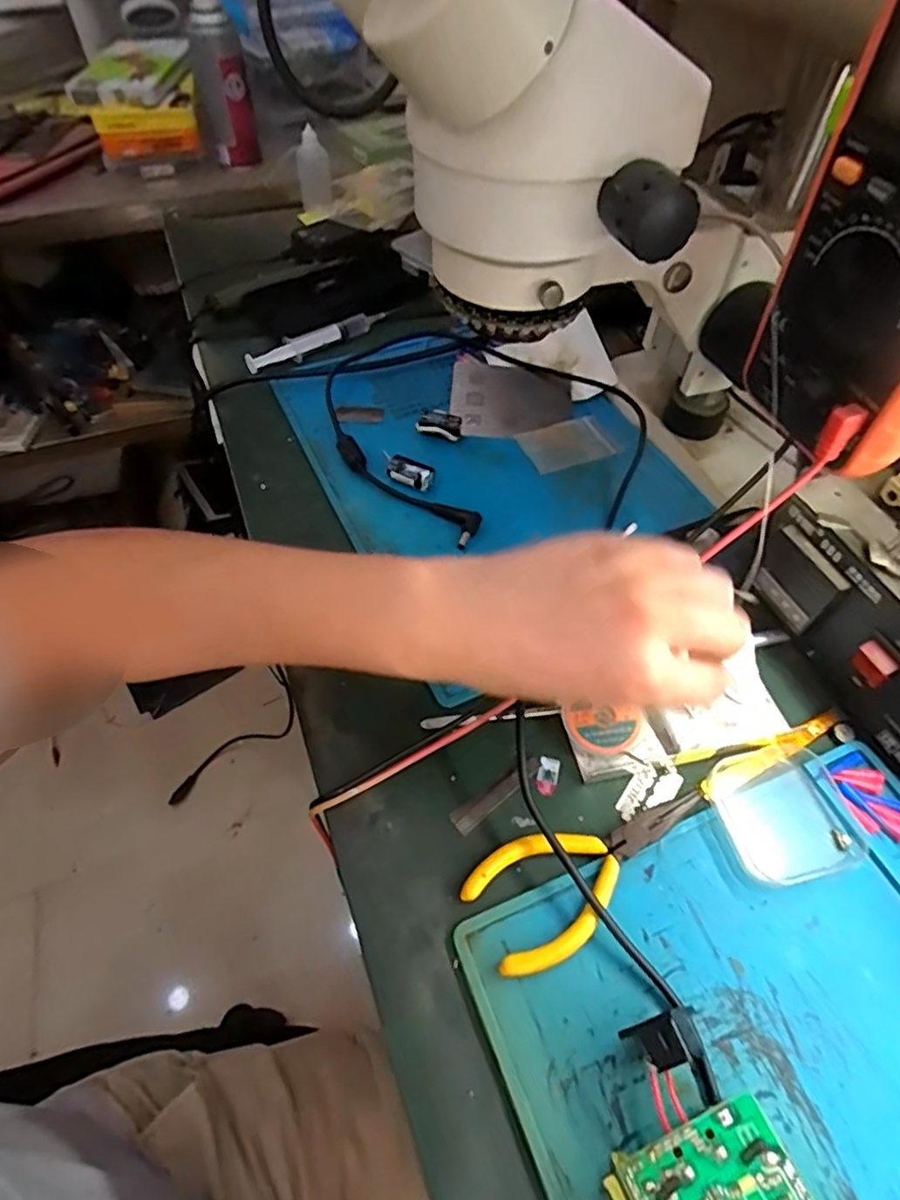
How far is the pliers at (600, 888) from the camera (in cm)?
30.5
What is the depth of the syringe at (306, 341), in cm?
56.9
